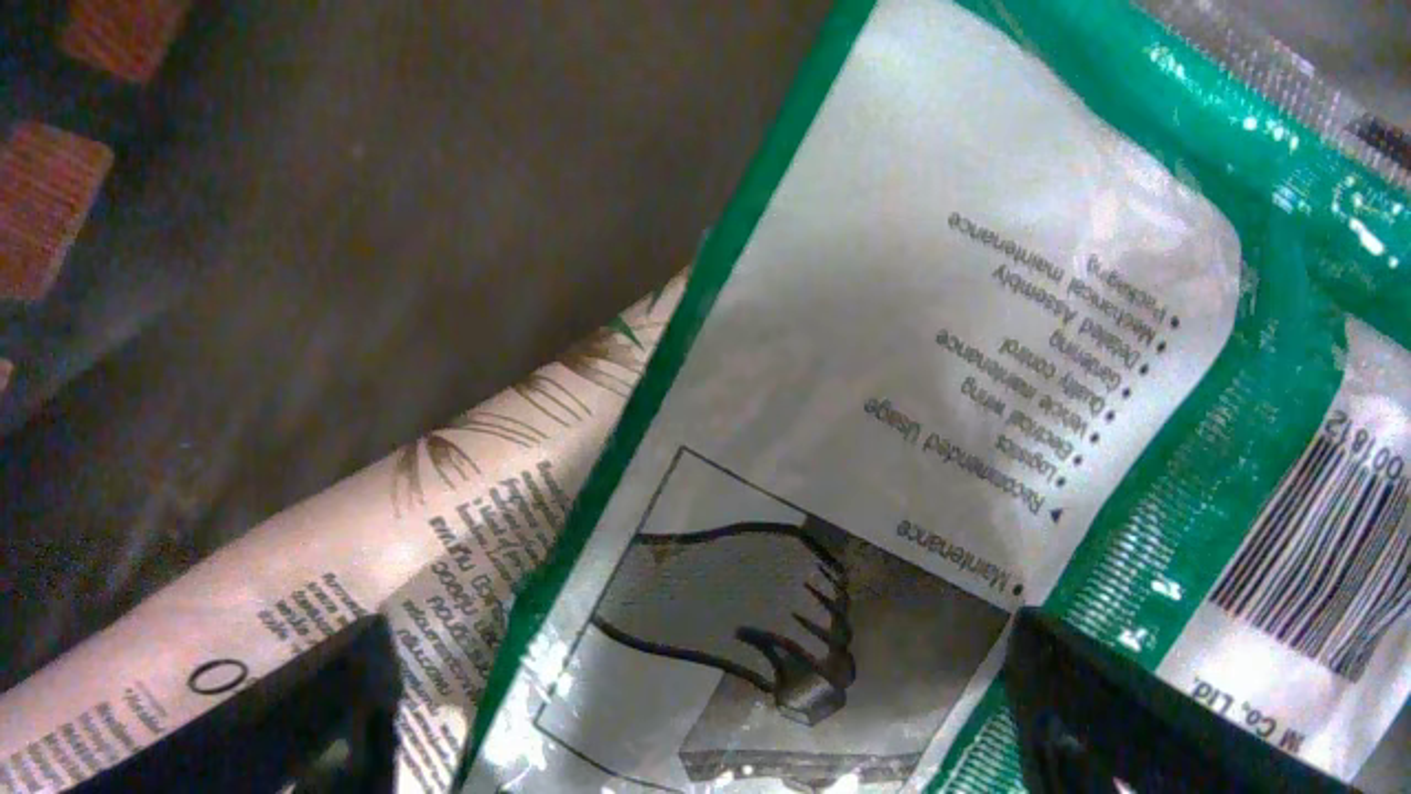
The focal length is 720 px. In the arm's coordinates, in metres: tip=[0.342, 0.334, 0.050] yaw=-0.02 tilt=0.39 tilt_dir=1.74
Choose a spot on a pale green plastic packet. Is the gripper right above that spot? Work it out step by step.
Pale green plastic packet: at (1026, 387)
Spot straight below the gripper: (701, 651)
Offset right in the image ≈ 0.040 m
Offset up in the image ≈ 0.036 m
Image right, in the arm's axes = (cos(yaw), sin(yaw)) = (cos(-0.02), sin(-0.02)) = (1.000, -0.020)
Image up, in the arm's axes = (-sin(yaw), cos(yaw)) = (0.020, 1.000)
Move = offset right × image right + offset up × image up = 0.040 × (1.000, -0.020) + 0.036 × (0.020, 1.000) = (0.041, 0.035) m
New position = tip + move = (0.342, 0.334) + (0.041, 0.035) = (0.383, 0.369) m
Length of the move = √(0.041² + 0.035²) = 0.054 m
Lined up (within 0.02 m)? 0.054 ≥ 0.02, so no
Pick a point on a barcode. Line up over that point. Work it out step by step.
Barcode: at (1315, 583)
Spot straight below the gripper: (701, 651)
Offset right in the image ≈ 0.086 m
Offset up in the image ≈ 0.009 m
Image right, in the arm's axes = (cos(yaw), sin(yaw)) = (cos(-0.02), sin(-0.02)) = (1.000, -0.020)
Image up, in the arm's axes = (-sin(yaw), cos(yaw)) = (0.020, 1.000)
Move = offset right × image right + offset up × image up = 0.086 × (1.000, -0.020) + 0.009 × (0.020, 1.000) = (0.086, 0.007) m
New position = tip + move = (0.342, 0.334) + (0.086, 0.007) = (0.428, 0.341) m
Length of the move = √(0.086² + 0.007²) = 0.086 m
Lined up before the move (within 0.02 m)? 0.086 ≥ 0.02, so no
